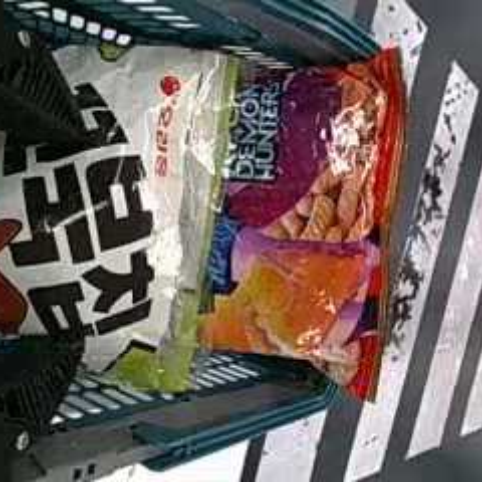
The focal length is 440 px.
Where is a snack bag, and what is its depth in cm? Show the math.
Pixel: (300, 252)
Edge pixels: (288, 356), (332, 66)
Apparent span = √((332 − 288)² + (356 − 66)²) = 293 px
Real span ≈ 14.2 cm
Distance = focal length × real span / apparent span = 440 × 14.2 / 293 = 21.3 cm
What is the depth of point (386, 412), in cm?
243.1
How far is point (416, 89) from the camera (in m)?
2.011
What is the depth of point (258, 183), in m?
0.212
